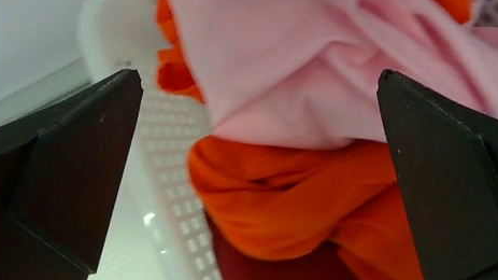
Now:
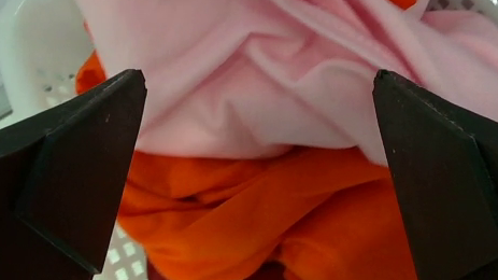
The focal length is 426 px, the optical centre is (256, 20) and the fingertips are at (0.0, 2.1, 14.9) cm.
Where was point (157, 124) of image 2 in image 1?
[237, 114]
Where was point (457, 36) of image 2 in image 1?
out of view
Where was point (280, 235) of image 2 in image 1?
[341, 217]
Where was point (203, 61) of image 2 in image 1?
[285, 63]
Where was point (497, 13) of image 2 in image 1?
out of view
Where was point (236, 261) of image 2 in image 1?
[300, 238]
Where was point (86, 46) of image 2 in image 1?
[157, 40]
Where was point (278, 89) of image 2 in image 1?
[351, 90]
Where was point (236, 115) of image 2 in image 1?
[311, 111]
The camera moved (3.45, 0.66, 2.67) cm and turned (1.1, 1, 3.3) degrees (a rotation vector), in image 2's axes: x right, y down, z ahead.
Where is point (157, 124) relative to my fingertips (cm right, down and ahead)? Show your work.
Match in image 1: (237, 114)
Lens distortion: small
Corrected for the turn = (237, 114) rotated by (-1.1, -1, -3.3) degrees = (235, 124)
Shift in x = 235 - 157 = 78 px
Pixels from centre = 235 - 256 = -21 px
Depth = (focal length × move right - pixels from centre × move ahead) / shift = (426 × 3.45 - (-21) × 2.67) / 78 = (1469.7 - (-56.07)) / 78 = 1525.77 / 78 = 19.6 cm
Right of the camera = (x - centre x) × depth / focal length = (157 - 256) × 19.6 / 426 = -4.6 cm
Down from the camera = (y - centre y) × depth / focal length = (124 - 20) × 19.6 / 426 = 4.8 cm
Offset = (right, down, depth) - fingertips = (-4.6, 4.8, 19.6) - (0.0, 2.1, 14.9) = (-4.6, 2.7, 4.7) cm
Would closing now pinch that exact spot? no
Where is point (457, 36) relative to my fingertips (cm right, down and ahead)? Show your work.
Match in image 1: out of view, so can't triangulate
Depth by eye ≈ 20.4 cm
Right of the camera = (x - centre x) × depth / focal length = (457 - 256) × 20.4 / 426 = 9.6 cm
Down from the camera = (y - centre y) × depth / focal length = (36 - 20) × 20.4 / 426 = 0.8 cm
Offset = (right, down, depth) - fingertips = (9.6, 0.8, 20.4) - (0.0, 2.1, 14.9) = (9.6, -1.3, 5.5) cm
Would closing now pinch that exact spot? no
